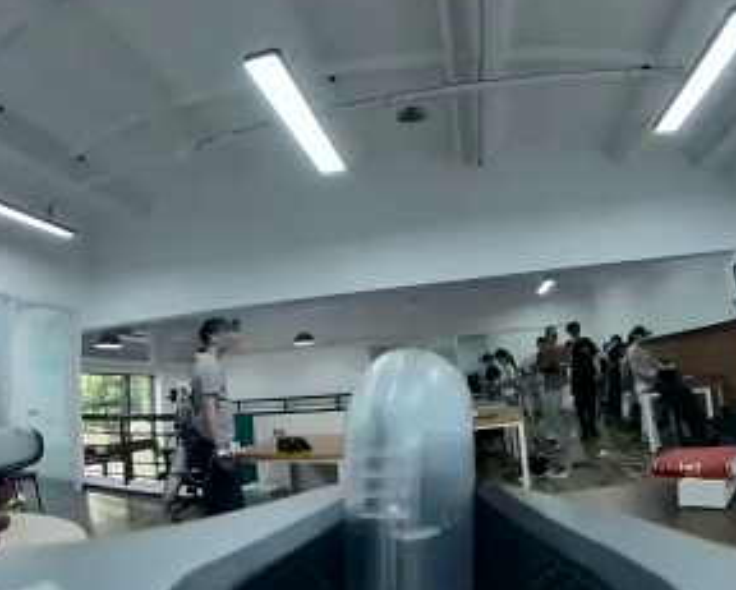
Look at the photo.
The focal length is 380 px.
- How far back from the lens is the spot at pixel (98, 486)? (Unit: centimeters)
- Roughly 461.4 cm.
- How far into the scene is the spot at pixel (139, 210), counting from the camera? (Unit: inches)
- The spot at pixel (139, 210) sits about 188.4 in away.
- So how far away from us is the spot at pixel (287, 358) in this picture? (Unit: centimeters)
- Close to 592.5 cm.
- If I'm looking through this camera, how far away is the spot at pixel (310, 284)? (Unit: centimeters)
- Around 406.1 cm.
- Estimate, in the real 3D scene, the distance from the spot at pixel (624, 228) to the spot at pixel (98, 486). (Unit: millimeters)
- Looks like 7256 mm.
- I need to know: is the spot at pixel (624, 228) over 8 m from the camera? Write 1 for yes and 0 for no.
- 0
